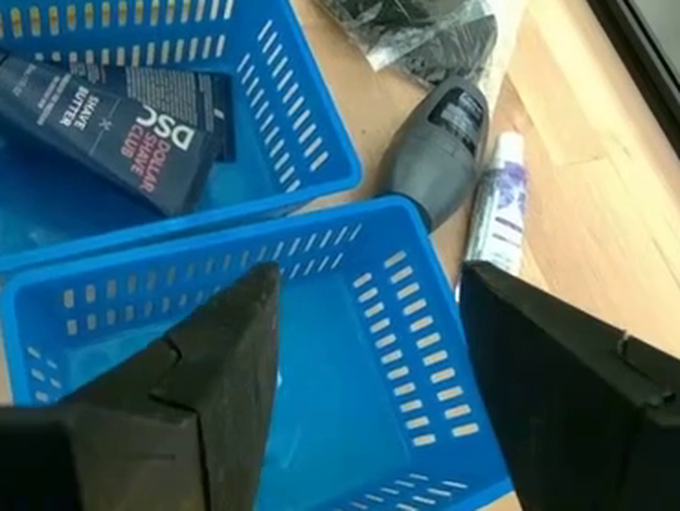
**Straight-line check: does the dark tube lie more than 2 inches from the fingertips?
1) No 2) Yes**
2)

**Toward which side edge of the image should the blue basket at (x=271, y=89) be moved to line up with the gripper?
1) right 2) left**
1)

